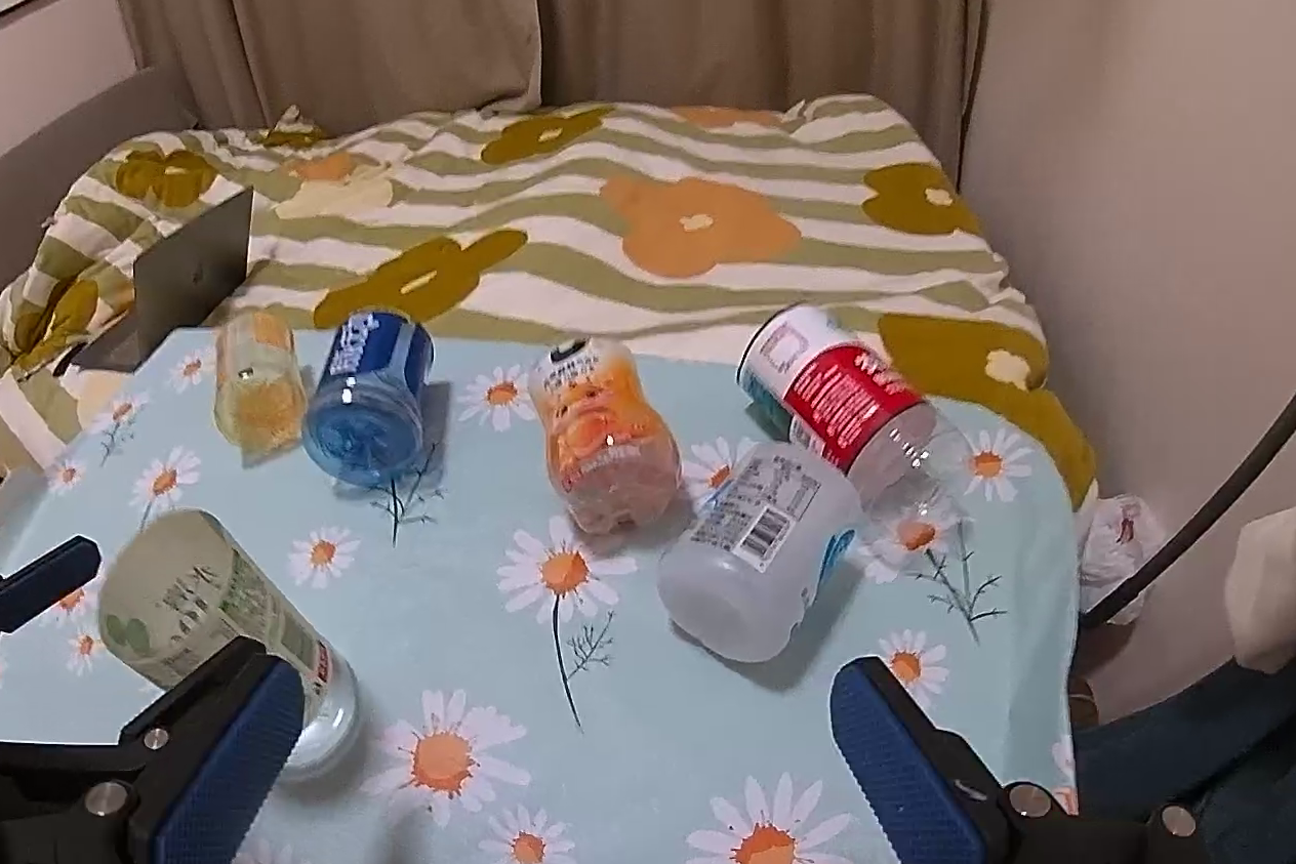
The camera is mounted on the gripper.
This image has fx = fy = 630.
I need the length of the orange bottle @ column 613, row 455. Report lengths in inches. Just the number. 3.8
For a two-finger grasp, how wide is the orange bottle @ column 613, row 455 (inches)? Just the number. 2.1
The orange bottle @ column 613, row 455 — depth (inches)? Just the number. 10.3
